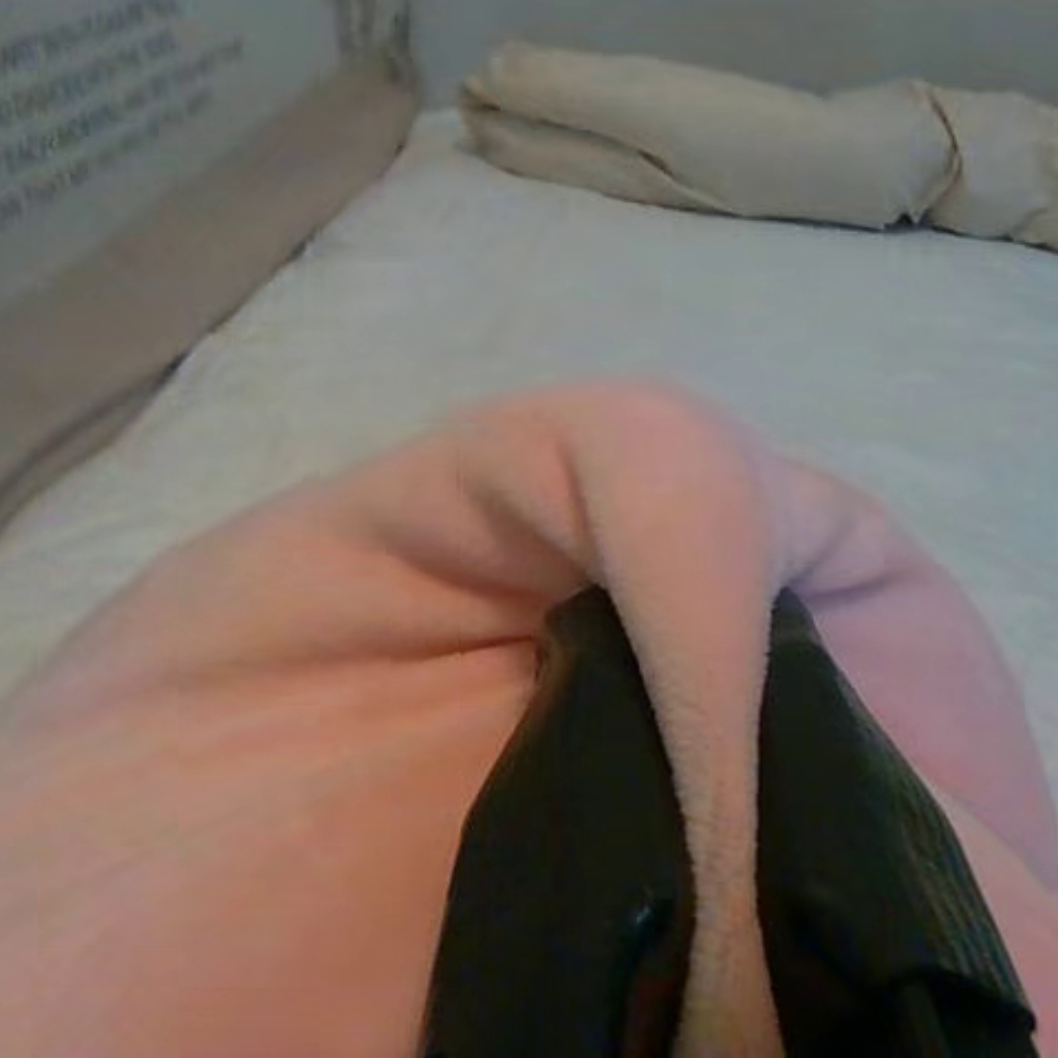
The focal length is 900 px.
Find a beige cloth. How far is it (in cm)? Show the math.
Position in the image: (629, 126)
Endpoints: (857, 225), (877, 86)
Span in pixels = √((877 − 857)² + (225 − 86)²) = 140 px
True span ≈ 14.9 cm
Distance = focal length × true span / span in pixels = 900 × 14.9 / 140 = 95.8 cm
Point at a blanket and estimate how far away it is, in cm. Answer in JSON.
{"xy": [188, 858], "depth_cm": 9.1}
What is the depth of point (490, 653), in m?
0.105
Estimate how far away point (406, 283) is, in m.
0.687
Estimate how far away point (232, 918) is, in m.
0.083
